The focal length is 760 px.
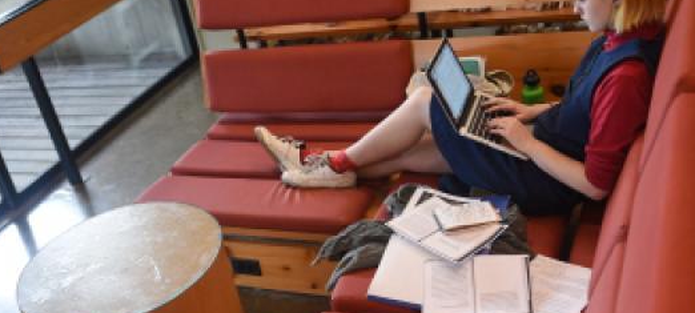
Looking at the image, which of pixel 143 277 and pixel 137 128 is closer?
pixel 143 277

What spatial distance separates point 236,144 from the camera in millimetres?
2924

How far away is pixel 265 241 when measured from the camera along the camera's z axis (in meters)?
2.49

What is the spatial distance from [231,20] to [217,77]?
25 cm

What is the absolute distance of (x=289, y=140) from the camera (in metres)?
2.70

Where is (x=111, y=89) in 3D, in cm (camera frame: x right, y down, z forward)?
(-139, -39, 441)

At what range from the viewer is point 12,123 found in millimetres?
3989

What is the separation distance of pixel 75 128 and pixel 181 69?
0.86 metres

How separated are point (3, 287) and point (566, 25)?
2.35 metres

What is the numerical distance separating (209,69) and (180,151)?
0.81m

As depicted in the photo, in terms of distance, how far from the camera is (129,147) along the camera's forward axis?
12.7ft

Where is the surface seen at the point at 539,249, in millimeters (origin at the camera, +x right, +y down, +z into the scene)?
(515, 250, 2046)

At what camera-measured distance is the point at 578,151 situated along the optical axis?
208 cm

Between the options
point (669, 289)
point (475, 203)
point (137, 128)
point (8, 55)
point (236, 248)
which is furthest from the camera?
point (137, 128)

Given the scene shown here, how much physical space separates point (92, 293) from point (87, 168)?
84.7 inches

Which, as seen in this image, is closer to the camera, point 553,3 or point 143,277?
point 143,277

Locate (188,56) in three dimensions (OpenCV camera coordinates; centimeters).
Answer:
(-101, -63, 479)

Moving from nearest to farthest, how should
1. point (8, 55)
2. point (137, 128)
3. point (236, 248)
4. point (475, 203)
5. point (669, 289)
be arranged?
point (669, 289) < point (475, 203) < point (236, 248) < point (8, 55) < point (137, 128)

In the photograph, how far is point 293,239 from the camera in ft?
8.00

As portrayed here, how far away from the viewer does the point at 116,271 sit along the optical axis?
1.80 metres

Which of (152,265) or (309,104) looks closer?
(152,265)

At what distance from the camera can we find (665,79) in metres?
1.67

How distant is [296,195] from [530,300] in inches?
36.6
